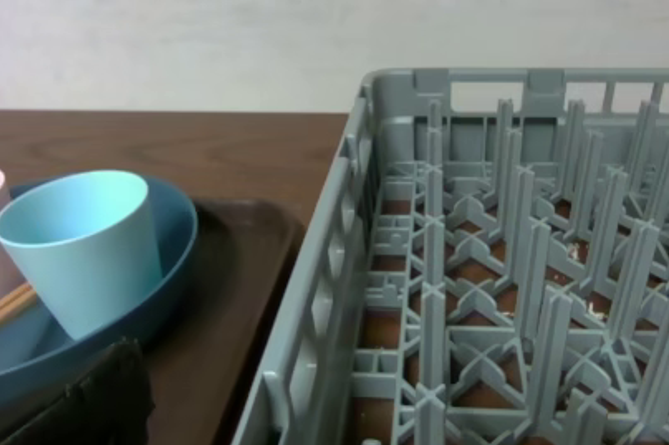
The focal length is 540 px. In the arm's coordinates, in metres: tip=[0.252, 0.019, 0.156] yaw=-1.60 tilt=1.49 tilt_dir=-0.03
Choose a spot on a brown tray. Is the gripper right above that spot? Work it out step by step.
Brown tray: pixel (202, 354)
Spot straight below the gripper: below the image
Error right in the image: about -0.127 m
Error up in the image: about 0.164 m
Image right, in the arm's axes = (cos(yaw), sin(yaw)) = (cos(-1.60), sin(-1.60)) = (-0.029, -1.000)
Image up, in the arm's axes = (-sin(yaw), cos(yaw)) = (1.000, -0.029)
Move = error right * image right + error up * image up = -0.127 * (-0.029, -1.000) + 0.164 * (1.000, -0.029) = (0.168, 0.122) m
Target = tip + move = (0.252, 0.019) + (0.168, 0.122) = (0.420, 0.141) m
Distance to move = sqrt(0.168^2 + 0.122^2) = 0.208 m
Lined up (within 0.02 m)? 0.208 >= 0.02, so no
